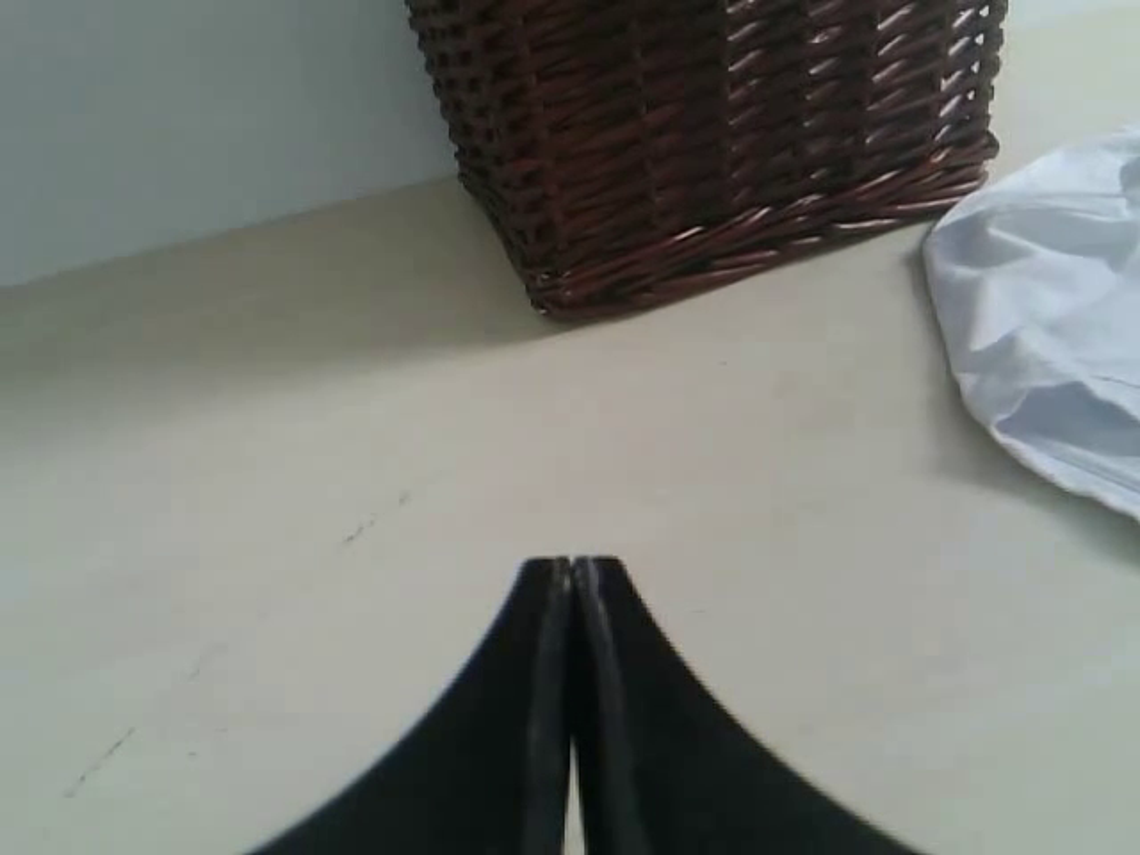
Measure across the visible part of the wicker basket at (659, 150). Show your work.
Physical span ≈ 31.6 cm
Opposite edges: (458, 158), (989, 158)
Span in the image = 989 − 458 = 531 px
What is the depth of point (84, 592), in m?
0.369
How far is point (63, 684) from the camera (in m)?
0.332
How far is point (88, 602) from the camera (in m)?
0.364
